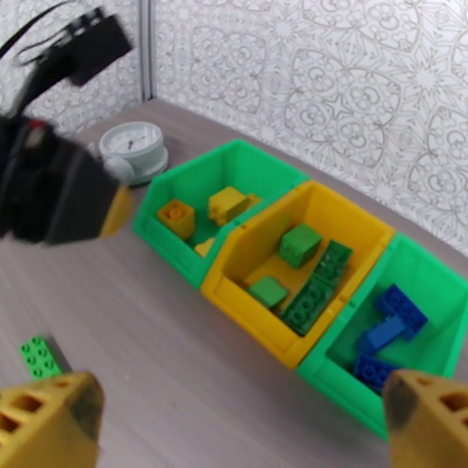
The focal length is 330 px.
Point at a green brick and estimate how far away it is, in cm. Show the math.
Position in the image: (299, 244)
Edge pixels: (284, 259), (313, 230)
Apparent size = sqrt((313 - 284)^2 + (259 - 230)^2) = 41 px
Real size ≈ 4.8 cm
Depth = focal length * real size / apparent size = 330 * 4.8 / 41 = 38.6 cm
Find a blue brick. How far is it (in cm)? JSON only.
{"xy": [393, 302], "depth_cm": 33.1}
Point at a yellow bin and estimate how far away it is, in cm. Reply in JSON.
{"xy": [248, 257], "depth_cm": 33.7}
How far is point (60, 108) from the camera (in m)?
0.567
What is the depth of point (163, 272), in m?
0.361
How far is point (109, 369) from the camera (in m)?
0.273
